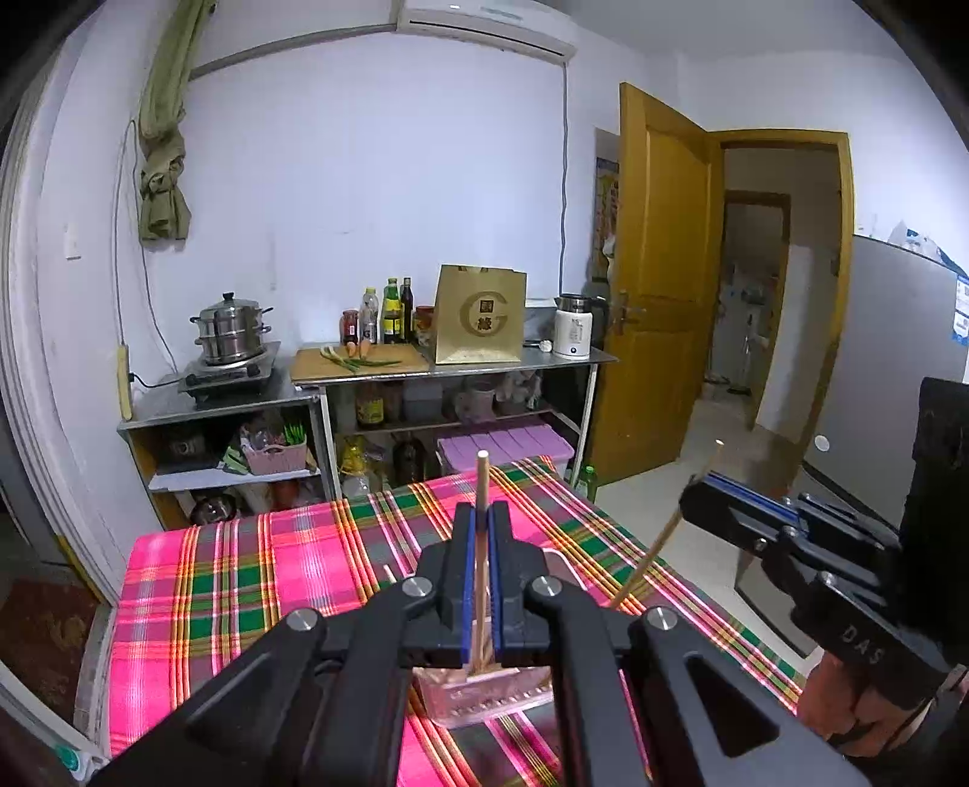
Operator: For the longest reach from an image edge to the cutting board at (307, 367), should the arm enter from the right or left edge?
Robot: right
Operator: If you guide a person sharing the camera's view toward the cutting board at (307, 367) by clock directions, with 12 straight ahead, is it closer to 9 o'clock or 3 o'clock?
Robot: 9 o'clock
